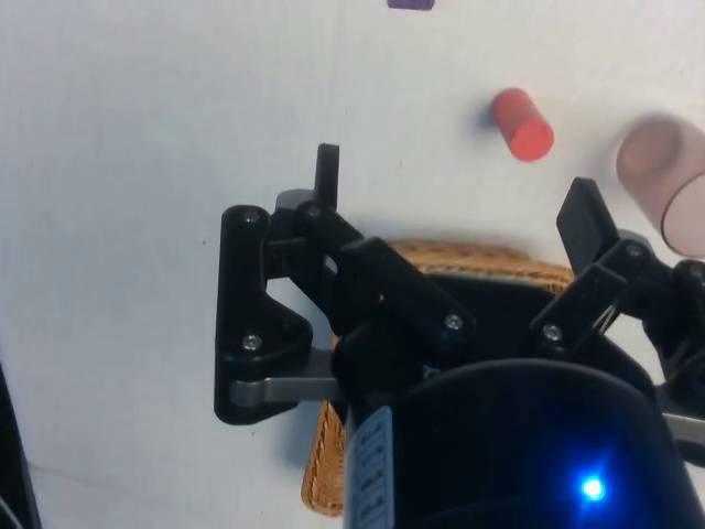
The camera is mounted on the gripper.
Q: Which lies at the greater depth: the upright red cylinder near (520,123) or the spot at pixel (288,293)?
A: spot at pixel (288,293)
Q: Is the spot at pixel (155,47) further back in the scene than the spot at pixel (256,494)? (Y/N)
A: N
Q: quick q: the spot at pixel (40,317) farther from cam than the spot at pixel (497,25)? (Y/N)
A: Y
Q: Please estimate how far the spot at pixel (288,293) lies from the spot at pixel (155,47). Report lengths in meters. Number only.
A: 0.22
